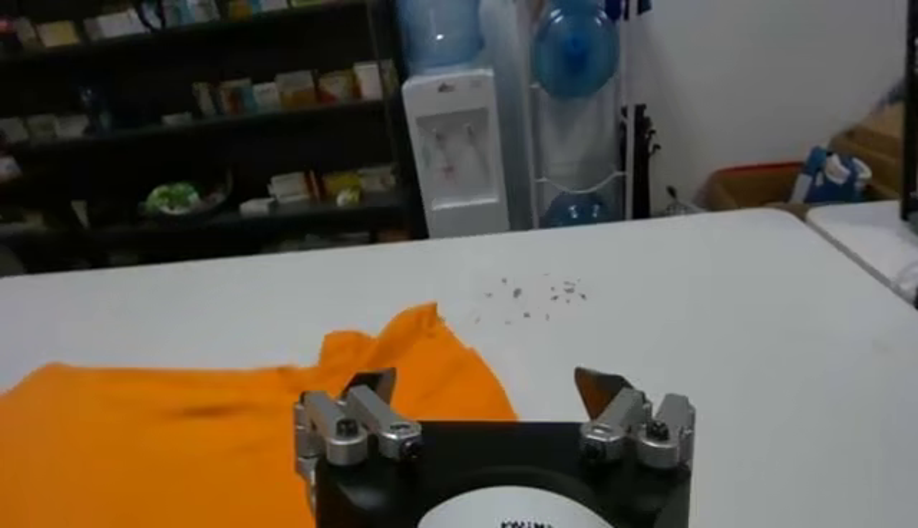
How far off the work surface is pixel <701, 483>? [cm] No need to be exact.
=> 0
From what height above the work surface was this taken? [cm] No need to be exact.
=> 28
